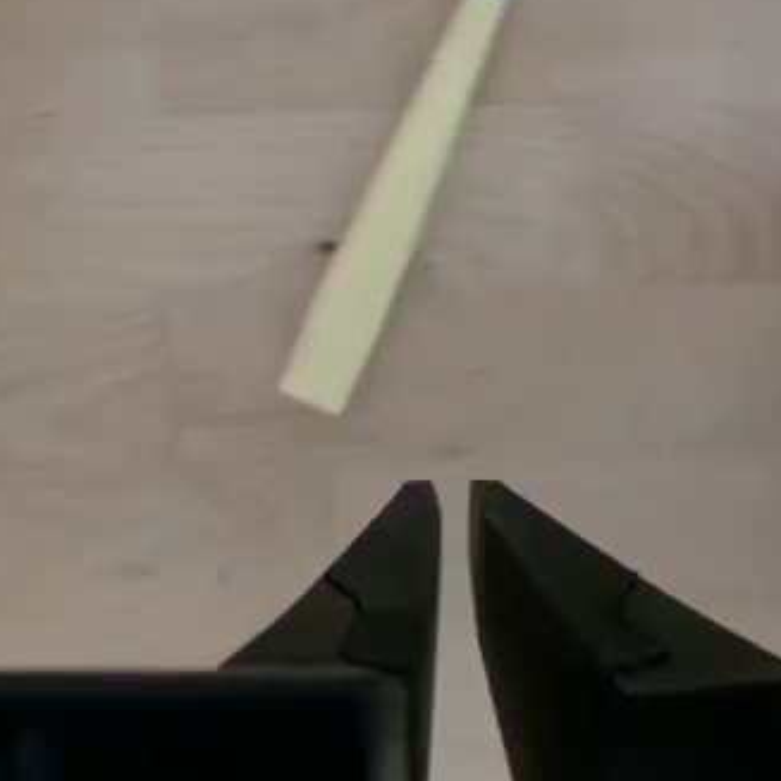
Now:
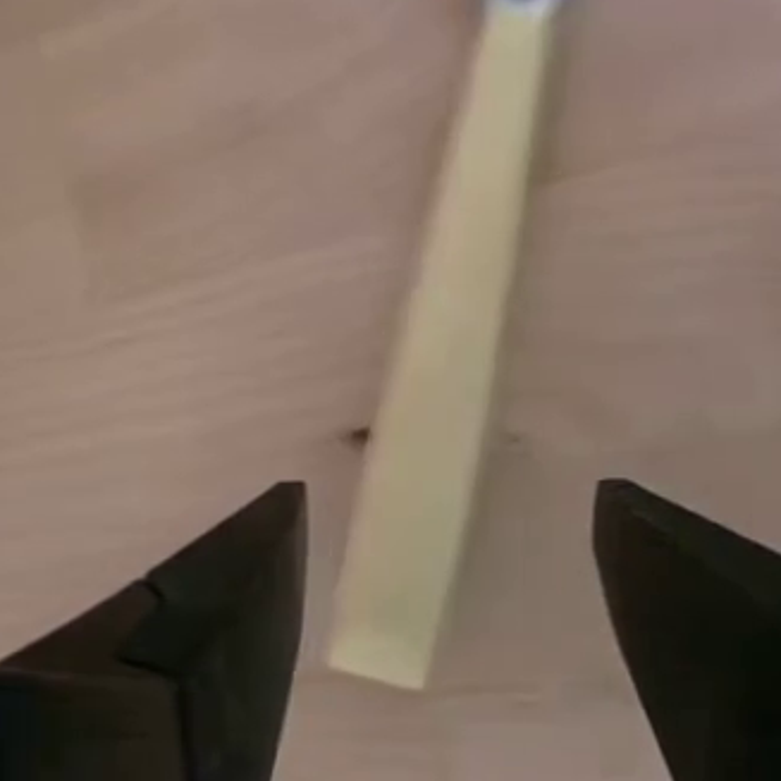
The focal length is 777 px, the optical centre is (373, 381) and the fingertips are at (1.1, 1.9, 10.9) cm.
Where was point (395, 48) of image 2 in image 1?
out of view
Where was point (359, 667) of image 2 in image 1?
[299, 394]
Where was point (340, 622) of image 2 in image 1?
[292, 364]
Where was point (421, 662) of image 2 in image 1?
[343, 394]
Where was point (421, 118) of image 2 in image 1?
[412, 42]
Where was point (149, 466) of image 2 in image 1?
[167, 242]
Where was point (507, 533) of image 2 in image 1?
[410, 331]
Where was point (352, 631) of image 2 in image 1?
[299, 372]
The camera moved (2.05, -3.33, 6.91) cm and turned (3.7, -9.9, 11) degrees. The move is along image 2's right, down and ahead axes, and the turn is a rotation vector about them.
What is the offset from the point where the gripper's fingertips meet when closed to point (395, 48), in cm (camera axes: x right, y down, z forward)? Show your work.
In image 1: out of view, so can't triangulate
Depth by eye ≈ 13.0 cm
Right of the camera = (x − centre x) × depth / focal length = (395 − 373) × 13.0 / 777 = 0.4 cm
Down from the camera = (y − centre y) × depth / focal length = (48 − 381) × 13.0 / 777 = -5.6 cm
Offset = (right, down, depth) − fingertips = (0.4, -5.6, 13.0) − (1.1, 1.9, 10.9) = (-0.7, -7.5, 2.1) cm
Would the fingertips close on that exact spot? no
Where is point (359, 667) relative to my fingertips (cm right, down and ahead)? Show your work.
In image 1: (299, 394)
Lens distortion: small
Without the rotation = (299, 394) rotated by (-3.7, 9.9, -11) degrees = (441, 445)
Disparity in y = 445 − 667 = -222 px
Pixels from centre = 445 − 381 = 64 px
Depth = (focal length × move down − pixels from centre × move ahead) / disparity = (777 × (-3.33) − 64 × 6.91) / (-222) = (-2587.41 − 442.24) / (-222) = -3029.65 / (-222) = 13.6 cm
Right of the camera = (x − centre x) × depth / focal length = (359 − 373) × 13.6 / 777 = -0.2 cm
Down from the camera = (y − centre y) × depth / focal length = (667 − 381) × 13.6 / 777 = 5.0 cm
Offset = (right, down, depth) − fingertips = (-0.2, 5.0, 13.6) − (1.1, 1.9, 10.9) = (-1.3, 3.1, 2.7) cm
Would the fingertips close on that exact spot? no
